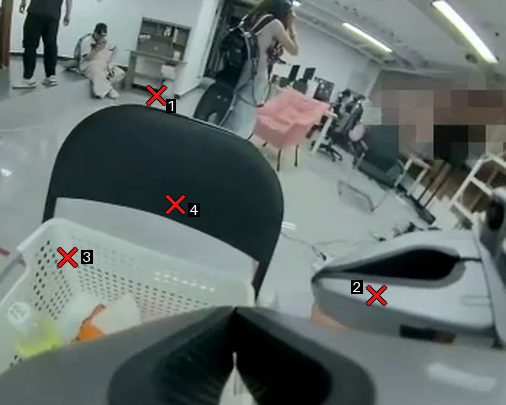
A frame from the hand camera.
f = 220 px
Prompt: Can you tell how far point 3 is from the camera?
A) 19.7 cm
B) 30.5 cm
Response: B

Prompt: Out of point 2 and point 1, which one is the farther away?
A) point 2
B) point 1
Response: B

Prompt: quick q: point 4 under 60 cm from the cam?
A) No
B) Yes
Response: B

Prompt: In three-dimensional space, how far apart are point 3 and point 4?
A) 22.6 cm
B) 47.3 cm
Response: A

